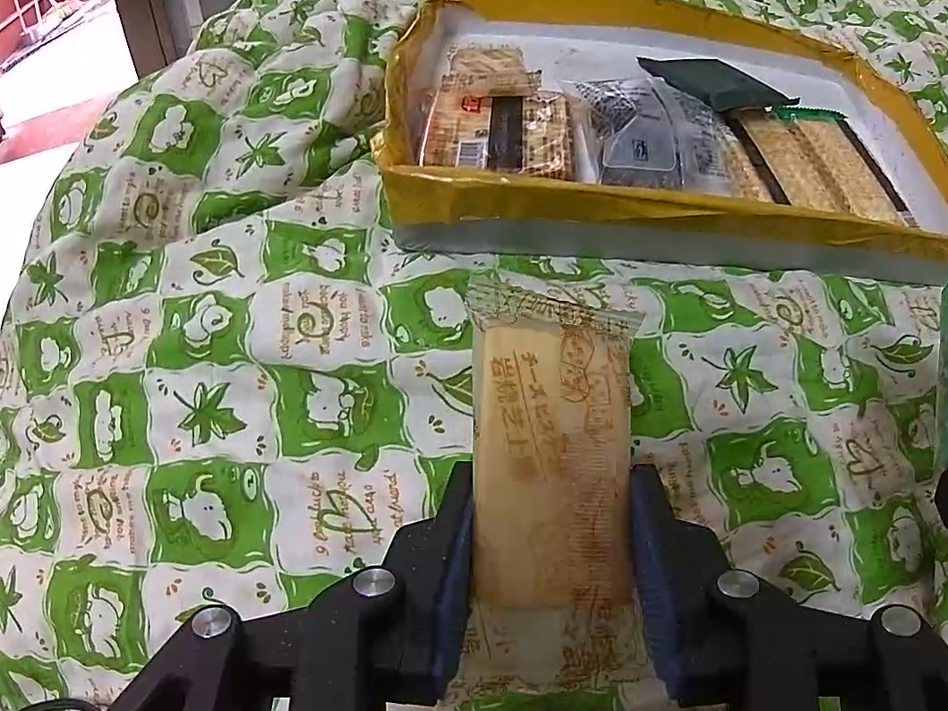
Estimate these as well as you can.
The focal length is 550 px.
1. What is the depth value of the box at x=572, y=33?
~312 millimetres
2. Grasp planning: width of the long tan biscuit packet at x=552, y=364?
~34 millimetres
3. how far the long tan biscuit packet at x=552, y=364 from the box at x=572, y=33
~272 millimetres
